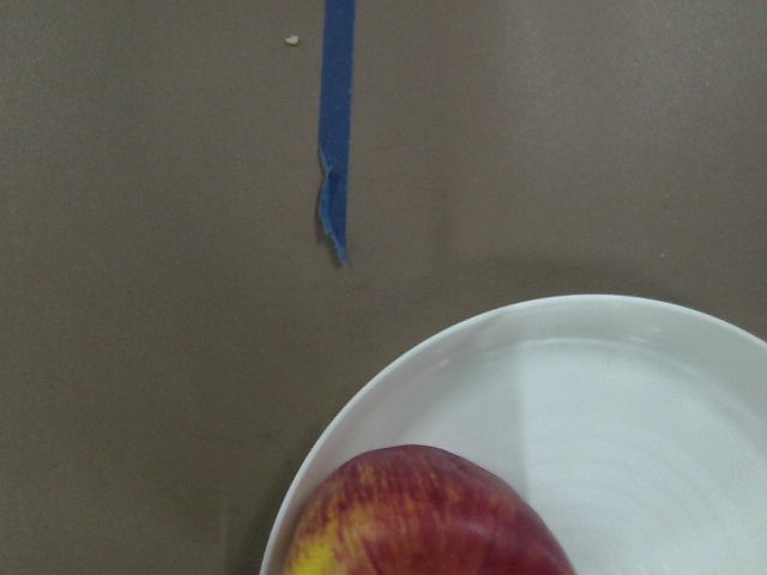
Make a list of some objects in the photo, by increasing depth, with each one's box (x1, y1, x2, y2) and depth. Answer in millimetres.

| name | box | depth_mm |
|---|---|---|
| red apple | [284, 446, 574, 575] | 117 |
| white plate | [260, 296, 767, 575] | 168 |
| blue tape strip | [318, 0, 356, 262] | 176 |

